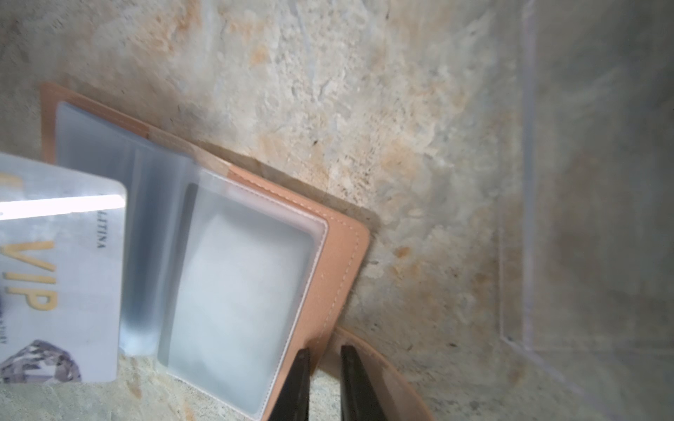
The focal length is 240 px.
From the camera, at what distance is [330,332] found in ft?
0.315

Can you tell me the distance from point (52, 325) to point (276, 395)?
0.293 feet

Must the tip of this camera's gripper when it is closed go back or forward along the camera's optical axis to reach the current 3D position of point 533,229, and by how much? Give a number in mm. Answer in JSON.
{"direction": "back", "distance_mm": 21}

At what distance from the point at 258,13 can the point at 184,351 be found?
0.473ft

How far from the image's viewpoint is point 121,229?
84 millimetres

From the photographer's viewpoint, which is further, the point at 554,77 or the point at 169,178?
the point at 169,178

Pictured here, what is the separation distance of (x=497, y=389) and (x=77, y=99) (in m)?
0.212

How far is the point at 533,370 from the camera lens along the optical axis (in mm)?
82

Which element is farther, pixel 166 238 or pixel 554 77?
pixel 166 238

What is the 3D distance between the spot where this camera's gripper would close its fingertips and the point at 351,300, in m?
0.024

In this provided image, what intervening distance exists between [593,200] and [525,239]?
0.019 m

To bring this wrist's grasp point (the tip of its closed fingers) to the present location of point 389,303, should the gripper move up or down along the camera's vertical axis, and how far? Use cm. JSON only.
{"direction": "up", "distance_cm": 2.2}

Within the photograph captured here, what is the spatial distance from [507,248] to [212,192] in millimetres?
109

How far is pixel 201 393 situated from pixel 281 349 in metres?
0.065

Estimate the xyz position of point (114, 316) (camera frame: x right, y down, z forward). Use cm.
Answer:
(-8.1, 3.3, 9.0)

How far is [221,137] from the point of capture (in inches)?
3.88

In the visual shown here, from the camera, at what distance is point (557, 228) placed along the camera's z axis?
73 millimetres

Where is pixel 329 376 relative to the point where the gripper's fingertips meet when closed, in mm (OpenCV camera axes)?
(0, 12, 9)

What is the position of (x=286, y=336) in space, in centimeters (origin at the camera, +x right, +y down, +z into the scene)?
(-1.7, 4.5, 10.2)

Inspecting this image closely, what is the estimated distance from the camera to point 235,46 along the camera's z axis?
0.297 ft

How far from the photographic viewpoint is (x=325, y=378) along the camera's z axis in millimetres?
106

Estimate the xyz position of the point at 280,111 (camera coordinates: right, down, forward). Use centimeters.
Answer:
(-1.8, -4.0, 9.0)

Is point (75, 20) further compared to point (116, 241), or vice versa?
point (75, 20)

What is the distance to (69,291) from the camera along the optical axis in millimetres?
82

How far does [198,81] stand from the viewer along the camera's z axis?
0.097 metres
